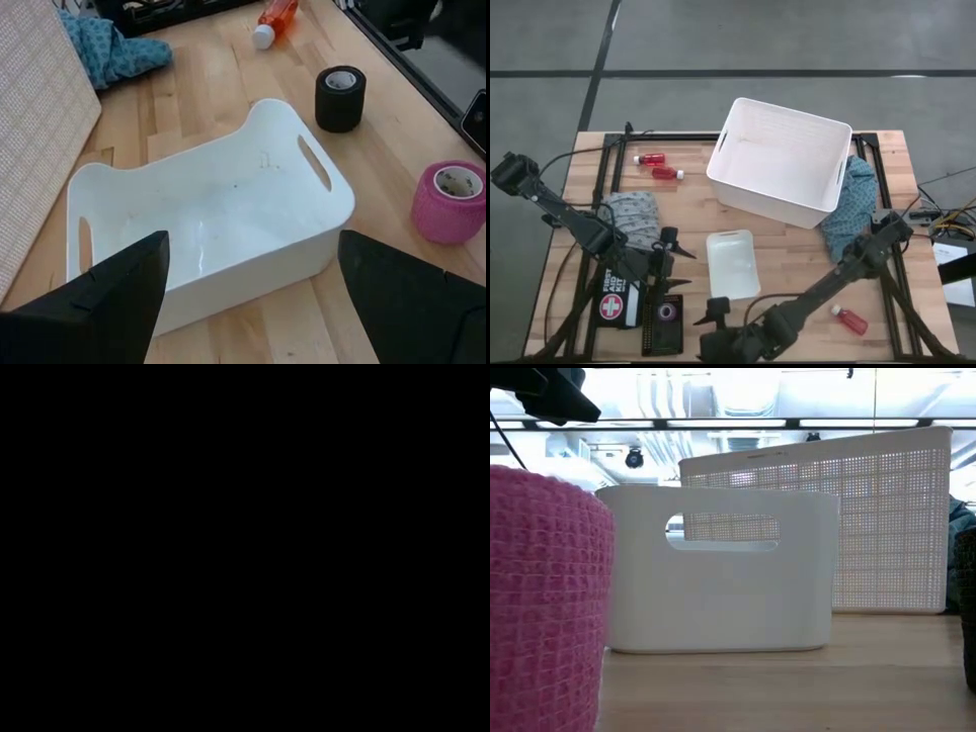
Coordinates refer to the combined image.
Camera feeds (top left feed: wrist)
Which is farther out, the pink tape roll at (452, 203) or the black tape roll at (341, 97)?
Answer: My answer is the black tape roll.
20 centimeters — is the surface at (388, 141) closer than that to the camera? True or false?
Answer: false
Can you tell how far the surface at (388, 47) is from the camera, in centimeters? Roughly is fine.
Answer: Somewhere near 44 centimeters.
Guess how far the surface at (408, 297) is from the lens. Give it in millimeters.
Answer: Roughly 73 millimeters.
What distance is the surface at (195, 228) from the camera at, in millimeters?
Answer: Its depth is about 310 millimeters.
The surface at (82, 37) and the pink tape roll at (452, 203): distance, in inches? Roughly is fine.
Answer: They're about 19 inches apart.
